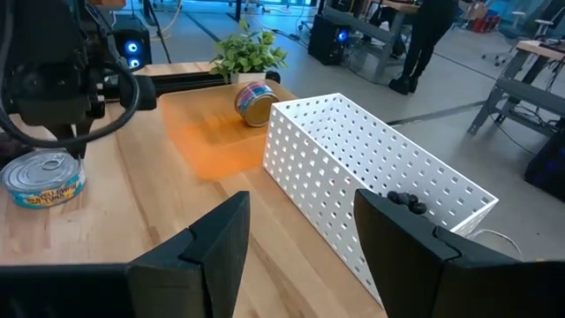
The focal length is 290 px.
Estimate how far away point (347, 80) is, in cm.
318.6
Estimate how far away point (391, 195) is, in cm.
40.3
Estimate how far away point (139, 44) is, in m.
1.985
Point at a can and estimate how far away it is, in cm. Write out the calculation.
Pixel: (256, 98)
Endpoints: (243, 117), (271, 89)
Size in the image = √((271 - 243)² + (117 - 89)²) = 40 px
Actual size ≈ 7.8 cm
Distance from the camera = focal length · actual size / size in the image = 290 · 7.8 / 40 = 56.5 cm
